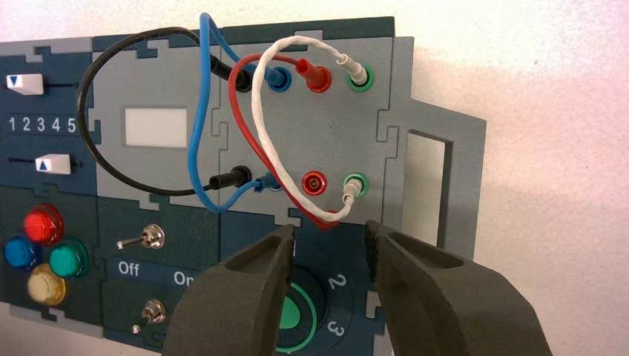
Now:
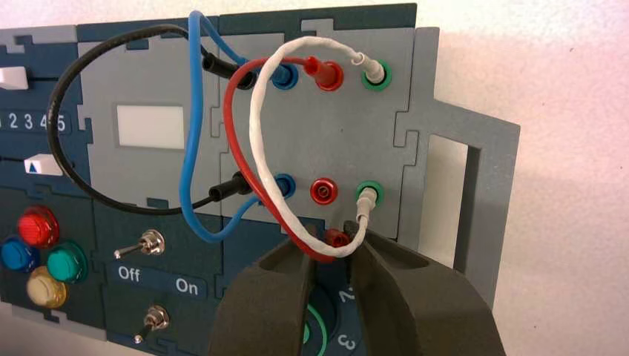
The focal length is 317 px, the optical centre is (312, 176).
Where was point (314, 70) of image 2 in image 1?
[304, 70]
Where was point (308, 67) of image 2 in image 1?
[299, 67]
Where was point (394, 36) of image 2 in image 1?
[375, 43]
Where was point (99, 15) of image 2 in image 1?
[110, 32]
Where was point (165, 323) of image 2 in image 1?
[162, 317]
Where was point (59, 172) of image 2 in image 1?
[67, 171]
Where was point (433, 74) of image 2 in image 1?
[410, 77]
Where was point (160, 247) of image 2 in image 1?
[160, 241]
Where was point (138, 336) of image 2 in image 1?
[136, 326]
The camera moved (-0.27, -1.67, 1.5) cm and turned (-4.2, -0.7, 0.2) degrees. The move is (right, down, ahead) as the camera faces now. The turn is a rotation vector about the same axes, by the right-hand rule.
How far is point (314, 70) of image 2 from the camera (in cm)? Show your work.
In image 1: (304, 70)
Lens distortion: small
With the camera's turn undone = (304, 70) rotated by (4.2, 0.7, -0.2) degrees = (307, 44)
Disparity in y = 44 − 70 = -26 px
Pixels from centre = 44 − 176 = -132 px
Depth = (focal length × move down − pixels from centre × move ahead) / disparity = (317 × (-1.67) − (-132) × 1.5) / (-26) = (-529.39 − (-198)) / (-26) = -331.39 / (-26) = 12.7 cm
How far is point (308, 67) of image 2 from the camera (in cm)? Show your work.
In image 1: (299, 67)
Lens distortion: small
With the camera's turn undone = (299, 67) rotated by (4.2, 0.7, -0.2) degrees = (302, 40)
Disparity in y = 40 − 67 = -27 px
Pixels from centre = 40 − 176 = -136 px
Depth = (focal length × move down − pixels from centre × move ahead) / disparity = (317 × (-1.67) − (-136) × 1.5) / (-27) = (-529.39 − (-204)) / (-27) = -325.39 / (-27) = 12.1 cm
